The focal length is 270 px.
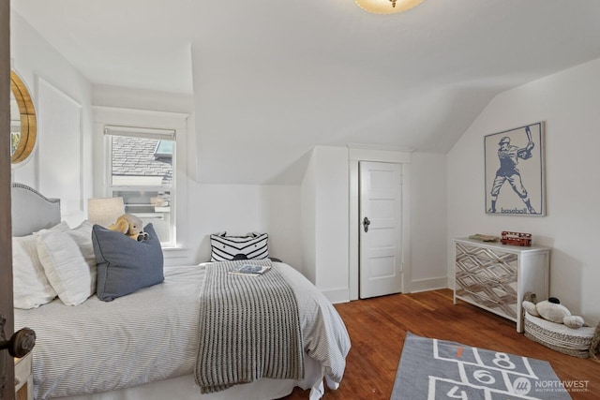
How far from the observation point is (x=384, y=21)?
5.86 feet

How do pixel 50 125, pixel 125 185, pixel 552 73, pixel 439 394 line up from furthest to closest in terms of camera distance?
1. pixel 125 185
2. pixel 552 73
3. pixel 50 125
4. pixel 439 394

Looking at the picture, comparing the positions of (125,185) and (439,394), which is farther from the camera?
(125,185)

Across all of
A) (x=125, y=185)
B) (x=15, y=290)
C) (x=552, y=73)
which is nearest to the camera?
(x=15, y=290)

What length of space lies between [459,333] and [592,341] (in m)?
0.89

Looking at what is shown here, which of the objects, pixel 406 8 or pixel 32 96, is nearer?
pixel 406 8

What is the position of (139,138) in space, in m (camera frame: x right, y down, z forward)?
(-1.88, -0.72, 3.18)

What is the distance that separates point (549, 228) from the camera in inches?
104

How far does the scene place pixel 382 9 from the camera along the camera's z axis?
149cm

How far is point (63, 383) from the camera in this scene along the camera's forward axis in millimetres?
1266

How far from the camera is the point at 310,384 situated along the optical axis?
1.73 metres

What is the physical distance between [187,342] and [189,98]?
280 centimetres

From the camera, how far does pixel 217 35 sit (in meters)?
1.92

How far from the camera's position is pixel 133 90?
3092mm

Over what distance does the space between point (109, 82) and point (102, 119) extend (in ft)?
1.32

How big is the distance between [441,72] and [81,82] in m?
3.47

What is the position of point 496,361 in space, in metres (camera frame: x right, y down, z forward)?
(1.46, 1.20, 2.03)

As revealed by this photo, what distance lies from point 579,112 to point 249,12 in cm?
292

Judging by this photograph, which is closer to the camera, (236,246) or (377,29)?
(377,29)

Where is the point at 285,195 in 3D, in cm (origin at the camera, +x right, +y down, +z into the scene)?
(-20, -6, 368)

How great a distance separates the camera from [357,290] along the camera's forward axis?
3322 millimetres

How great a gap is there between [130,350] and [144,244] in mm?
660

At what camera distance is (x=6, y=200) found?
23.8 inches
